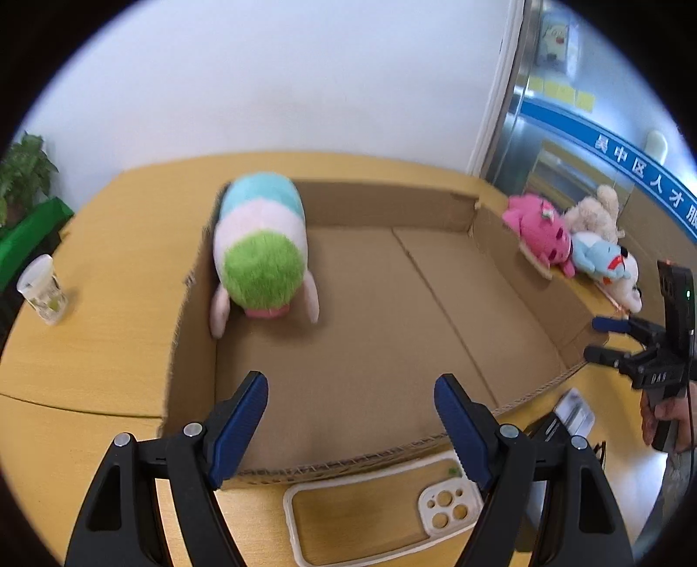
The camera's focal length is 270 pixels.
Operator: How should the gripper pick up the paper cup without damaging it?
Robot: Grip it gently so it isn't crushed.
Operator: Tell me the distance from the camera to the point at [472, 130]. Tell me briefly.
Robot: Approximately 80.6 cm.
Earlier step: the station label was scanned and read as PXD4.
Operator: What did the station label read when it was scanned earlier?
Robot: PXD4
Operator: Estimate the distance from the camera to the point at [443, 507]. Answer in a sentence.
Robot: The point at [443, 507] sits about 15.6 cm away.
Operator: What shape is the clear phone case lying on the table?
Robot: It is a rectangle with rounded corners.
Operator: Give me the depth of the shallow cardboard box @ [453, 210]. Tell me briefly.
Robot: 44.4 cm.
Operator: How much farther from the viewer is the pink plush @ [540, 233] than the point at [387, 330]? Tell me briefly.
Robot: Around 17.6 cm, I think.
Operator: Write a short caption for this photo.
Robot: A gripper reaches over a tabletop scene with stuffed toys and other everyday items.
